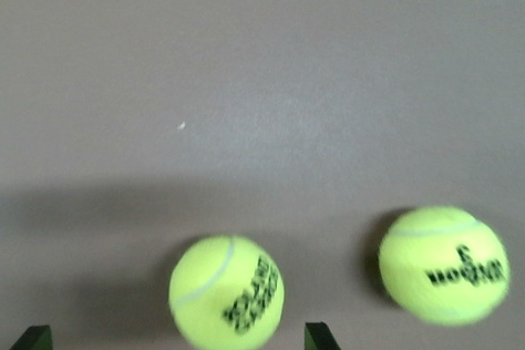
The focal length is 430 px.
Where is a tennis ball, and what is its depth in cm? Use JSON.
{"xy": [225, 297], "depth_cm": 22.7}
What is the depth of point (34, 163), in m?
0.285
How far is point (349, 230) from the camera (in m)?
0.286
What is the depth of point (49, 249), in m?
0.286
